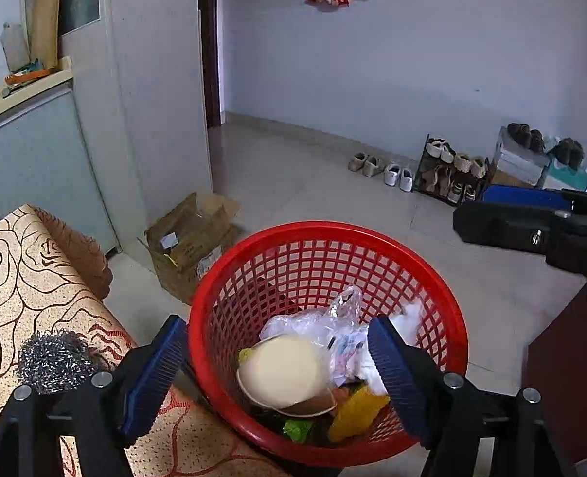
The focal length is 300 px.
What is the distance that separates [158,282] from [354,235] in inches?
38.16

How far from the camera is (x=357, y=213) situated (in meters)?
1.439

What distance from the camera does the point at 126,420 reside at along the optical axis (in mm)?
57

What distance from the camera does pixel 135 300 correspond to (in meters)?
0.979

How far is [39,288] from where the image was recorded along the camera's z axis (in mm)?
185

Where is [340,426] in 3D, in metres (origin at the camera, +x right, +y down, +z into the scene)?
(0.043, 0.161, 0.220)

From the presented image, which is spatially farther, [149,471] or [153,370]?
[149,471]

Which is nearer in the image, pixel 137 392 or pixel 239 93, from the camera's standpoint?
pixel 137 392

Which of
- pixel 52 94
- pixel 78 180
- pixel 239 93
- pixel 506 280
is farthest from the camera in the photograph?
pixel 239 93

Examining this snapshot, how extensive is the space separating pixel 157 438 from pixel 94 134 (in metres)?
0.918

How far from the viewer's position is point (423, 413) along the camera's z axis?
0.208 feet

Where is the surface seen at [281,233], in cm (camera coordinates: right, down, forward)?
(-1.1, -0.5, 26.8)

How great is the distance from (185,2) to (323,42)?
1194 millimetres

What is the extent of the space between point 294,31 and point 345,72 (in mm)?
425

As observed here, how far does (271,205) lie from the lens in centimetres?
143.5

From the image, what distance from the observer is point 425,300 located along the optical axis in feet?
0.796

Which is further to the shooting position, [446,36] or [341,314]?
[446,36]

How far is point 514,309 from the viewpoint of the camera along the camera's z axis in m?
1.029

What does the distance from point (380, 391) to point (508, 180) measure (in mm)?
1653

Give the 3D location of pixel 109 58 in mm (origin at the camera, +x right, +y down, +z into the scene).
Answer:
(-436, -441, 526)

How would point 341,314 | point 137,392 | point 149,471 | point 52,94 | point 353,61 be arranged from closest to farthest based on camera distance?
1. point 137,392
2. point 149,471
3. point 341,314
4. point 52,94
5. point 353,61

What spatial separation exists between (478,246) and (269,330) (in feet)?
4.599

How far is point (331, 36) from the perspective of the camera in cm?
150.7
